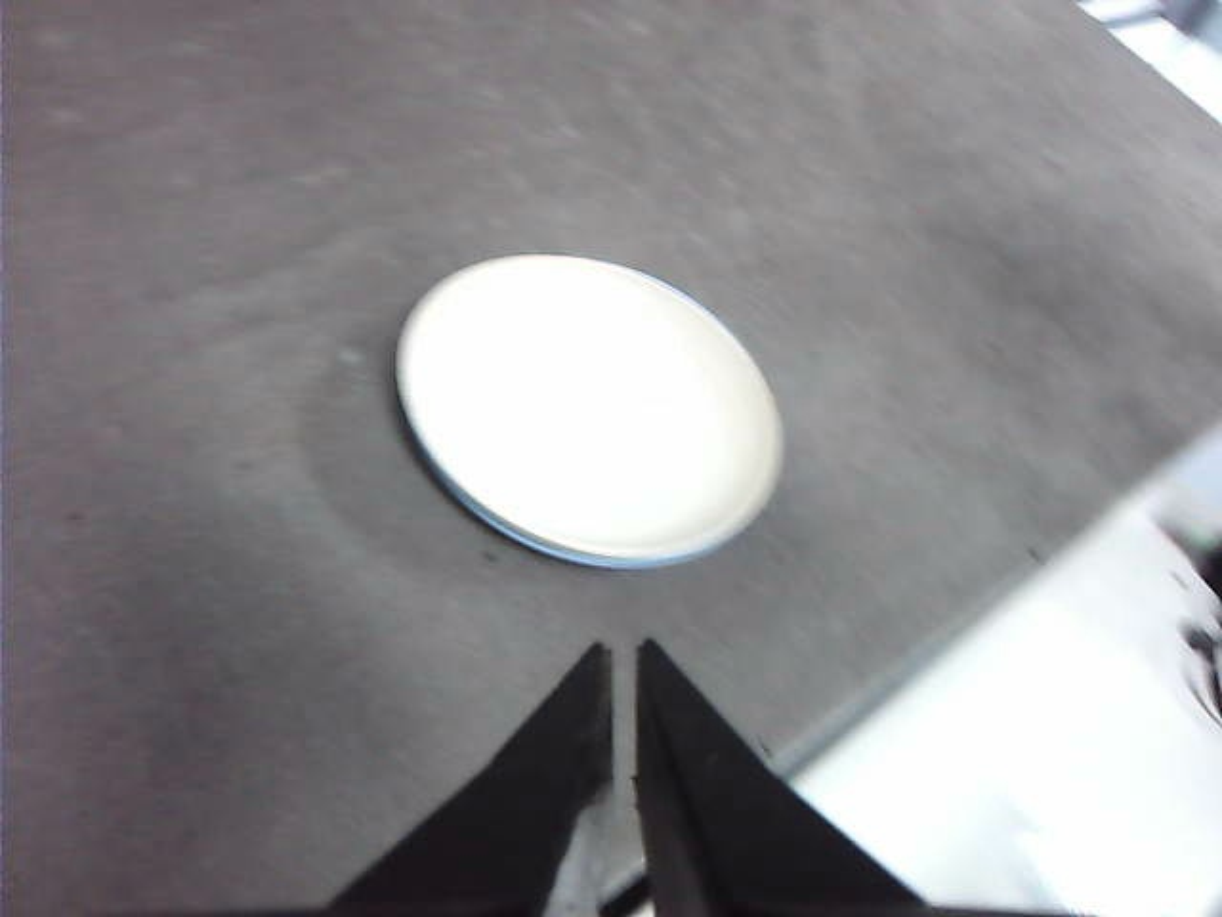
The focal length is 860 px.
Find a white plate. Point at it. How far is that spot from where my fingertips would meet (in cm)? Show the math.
Where the fingertips would meet: pixel (632, 667), depth ~ 12.3 cm
White plate: pixel (589, 405), depth ~ 48.3 cm
Forward = object depth - fingertip depth = 48.3 - 12.3 = 36.0 cm
Right of the fingertips ~ -2.1 cm
Down from the fingertips ~ -5.9 cm
Total distance = sqrt(forward**2 + right**2 + down**2) = sqrt(36.0**2 + (-2.1)**2 + (-5.9)**2) = 36.5 cm
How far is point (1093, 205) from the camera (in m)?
0.737
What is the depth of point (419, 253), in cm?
52.1
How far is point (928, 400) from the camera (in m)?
0.560
